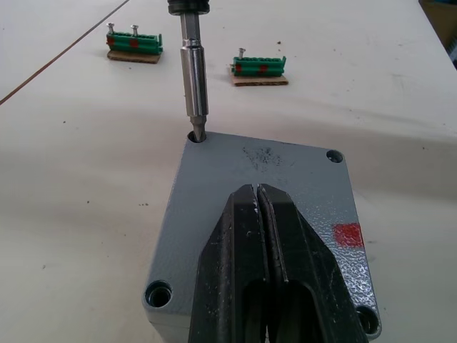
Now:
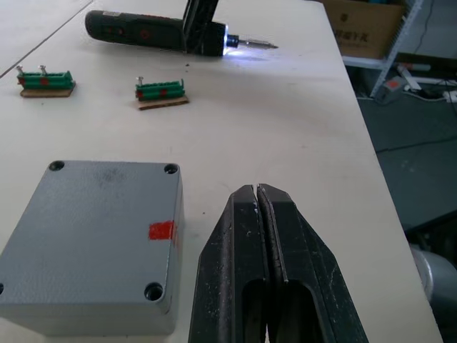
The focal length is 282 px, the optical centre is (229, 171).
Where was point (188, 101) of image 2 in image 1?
[287, 82]
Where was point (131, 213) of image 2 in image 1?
[304, 207]
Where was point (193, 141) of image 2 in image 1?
[301, 128]
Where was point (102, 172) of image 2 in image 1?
[254, 151]
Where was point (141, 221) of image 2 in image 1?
[319, 220]
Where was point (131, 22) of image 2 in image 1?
out of view
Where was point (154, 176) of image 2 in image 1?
[317, 163]
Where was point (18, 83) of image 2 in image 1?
[107, 42]
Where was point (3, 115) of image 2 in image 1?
[90, 76]
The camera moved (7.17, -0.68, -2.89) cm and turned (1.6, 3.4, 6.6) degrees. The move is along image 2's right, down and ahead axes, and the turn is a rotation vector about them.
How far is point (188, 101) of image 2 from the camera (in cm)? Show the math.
Match in image 1: (287, 82)
Lens distortion: small
Corrected for the turn = (287, 82) rotated by (-1.6, -3.4, -6.6) degrees = (259, 86)
Parallax in x = 259 − 188 = 71 px
Pixels from centre = 259 − 229 = 30 px
Depth = (focal length × move right − pixels from centre × move ahead) ÷ parallax = (282 × 7.17 − 30 × (-2.89)) ÷ 71 = (2021.94 − (-86.7)) ÷ 71 = 2108.64 ÷ 71 = 29.7 cm
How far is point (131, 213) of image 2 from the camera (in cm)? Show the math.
Match in image 1: (304, 207)
Lens distortion: small
Corrected for the turn = (304, 207) rotated by (-1.6, -3.4, -6.6) degrees = (291, 207)
Parallax in x = 291 − 131 = 160 px
Pixels from centre = 291 − 229 = 62 px
Depth = (focal length × move right − pixels from centre × move ahead) ÷ parallax = (282 × 7.17 − 62 × (-2.89)) ÷ 160 = (2021.94 − (-179.18)) ÷ 160 = 2201.12 ÷ 160 = 13.8 cm
